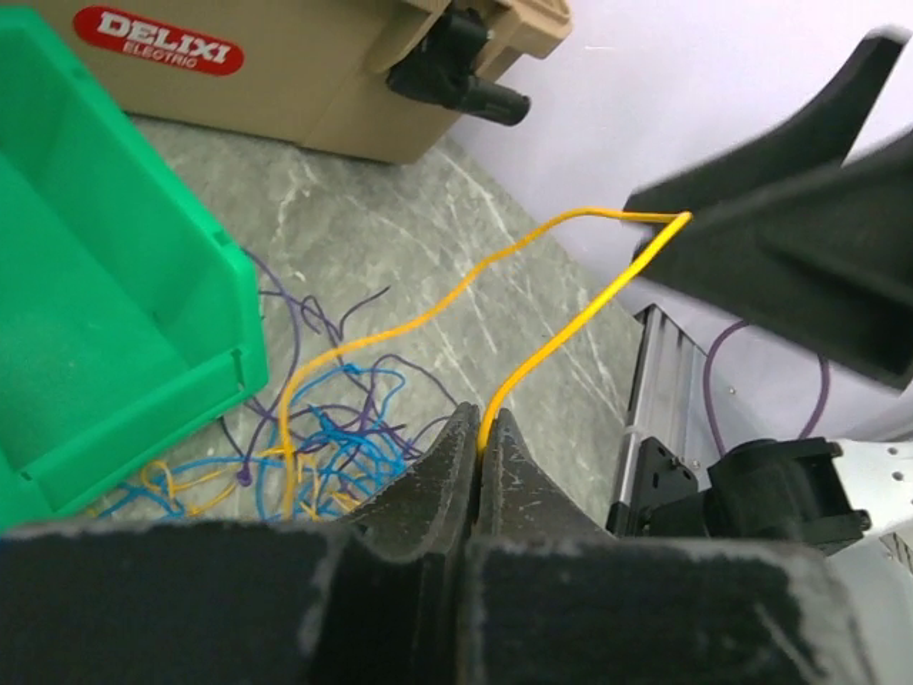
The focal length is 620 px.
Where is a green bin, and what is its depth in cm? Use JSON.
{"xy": [89, 328], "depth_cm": 28.4}
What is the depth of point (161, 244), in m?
0.273
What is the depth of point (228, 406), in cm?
28.1
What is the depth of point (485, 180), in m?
0.585
